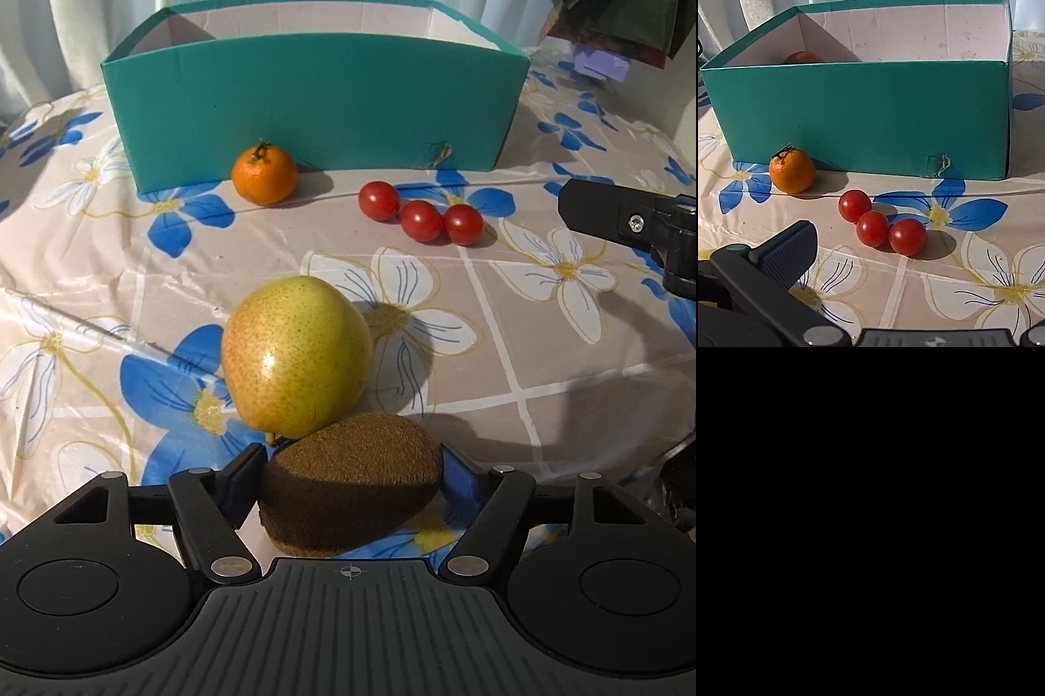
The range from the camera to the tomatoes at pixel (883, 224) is 269 mm.
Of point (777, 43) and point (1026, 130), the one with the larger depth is point (777, 43).
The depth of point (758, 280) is 81 mm.
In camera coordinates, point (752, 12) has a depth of 598 mm.
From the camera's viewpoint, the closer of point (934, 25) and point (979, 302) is point (979, 302).
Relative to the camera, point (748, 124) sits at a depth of 354 mm.
